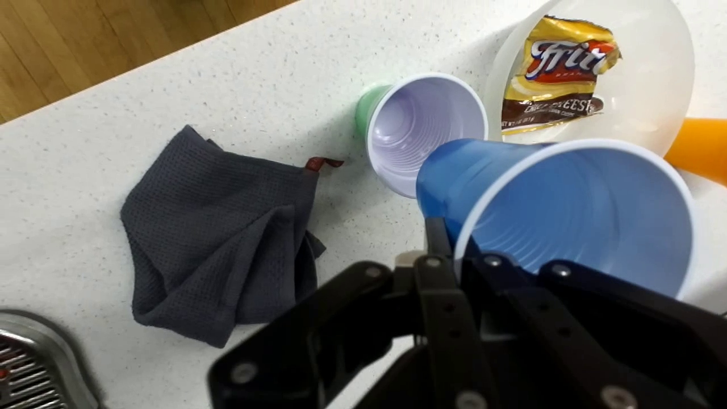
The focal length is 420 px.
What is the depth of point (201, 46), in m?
0.35
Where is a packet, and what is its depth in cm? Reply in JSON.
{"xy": [571, 53], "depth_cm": 37.3}
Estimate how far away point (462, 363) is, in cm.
7.9
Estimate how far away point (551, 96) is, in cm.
41.4
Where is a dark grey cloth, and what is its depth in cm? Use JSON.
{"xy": [216, 211], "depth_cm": 38.6}
